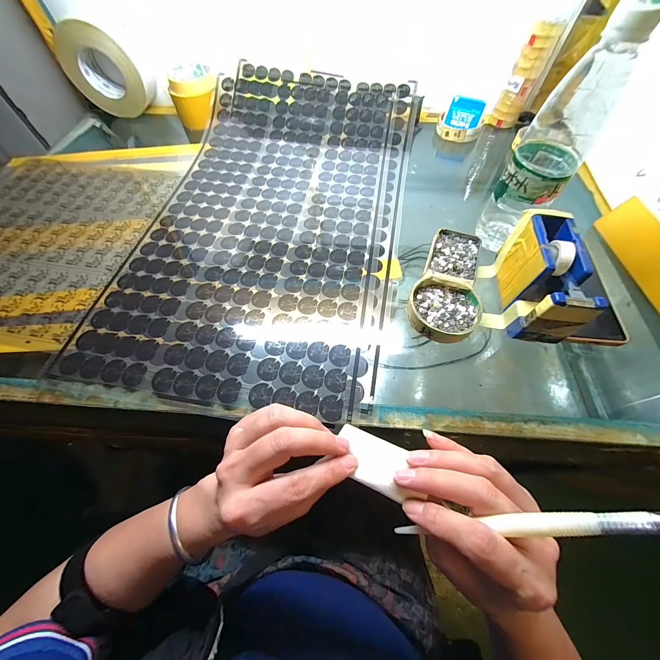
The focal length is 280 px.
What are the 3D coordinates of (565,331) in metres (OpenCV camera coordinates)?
(0.239, 0.001, 0.282)

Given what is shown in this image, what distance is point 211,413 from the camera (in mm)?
287

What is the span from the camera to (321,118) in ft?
1.72

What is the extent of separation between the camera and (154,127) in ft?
2.26

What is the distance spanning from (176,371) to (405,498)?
25.6cm

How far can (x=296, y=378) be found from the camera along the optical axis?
298 millimetres

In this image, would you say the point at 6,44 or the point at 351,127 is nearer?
the point at 351,127

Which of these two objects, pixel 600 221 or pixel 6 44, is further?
pixel 6 44

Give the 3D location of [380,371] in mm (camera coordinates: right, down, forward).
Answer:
(86, 71, 475)

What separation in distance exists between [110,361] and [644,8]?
21.94 inches

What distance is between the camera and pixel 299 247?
15.60 inches

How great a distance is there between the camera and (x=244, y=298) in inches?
13.77

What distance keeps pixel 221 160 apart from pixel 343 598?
2.237 ft

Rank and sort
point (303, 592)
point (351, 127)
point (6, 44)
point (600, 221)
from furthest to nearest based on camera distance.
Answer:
point (6, 44) → point (351, 127) → point (600, 221) → point (303, 592)

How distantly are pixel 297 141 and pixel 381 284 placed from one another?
1.163 feet

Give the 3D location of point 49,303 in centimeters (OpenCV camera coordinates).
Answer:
(-35.6, -3.4, 35.3)

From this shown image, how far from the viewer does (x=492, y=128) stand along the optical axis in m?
0.58

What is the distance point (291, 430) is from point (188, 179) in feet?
1.62

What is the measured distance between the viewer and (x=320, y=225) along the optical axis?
1.374 ft

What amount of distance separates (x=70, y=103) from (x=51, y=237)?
0.65 metres

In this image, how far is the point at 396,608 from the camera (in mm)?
333

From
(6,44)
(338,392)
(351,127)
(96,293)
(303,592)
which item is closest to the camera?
(338,392)

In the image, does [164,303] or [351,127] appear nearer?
[164,303]
